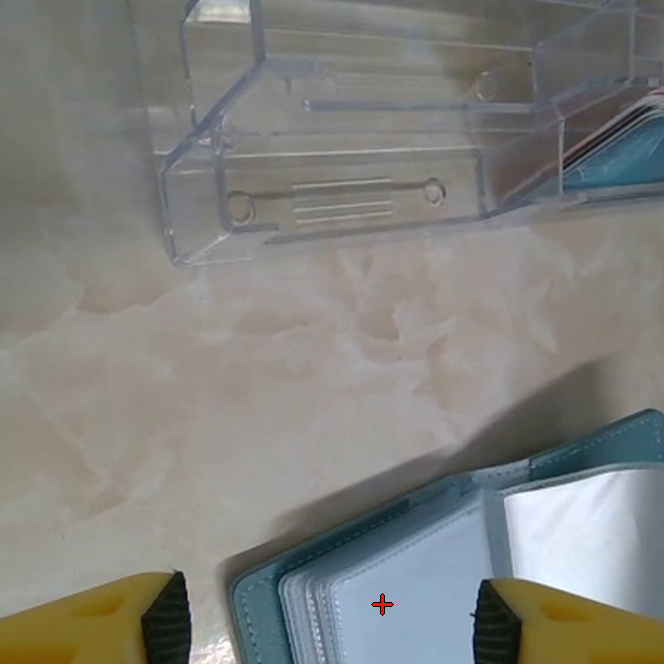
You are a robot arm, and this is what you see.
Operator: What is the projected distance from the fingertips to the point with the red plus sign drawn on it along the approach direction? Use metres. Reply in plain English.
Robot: Estimated 0.062m.
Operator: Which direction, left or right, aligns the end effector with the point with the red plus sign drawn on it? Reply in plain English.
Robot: That's right.
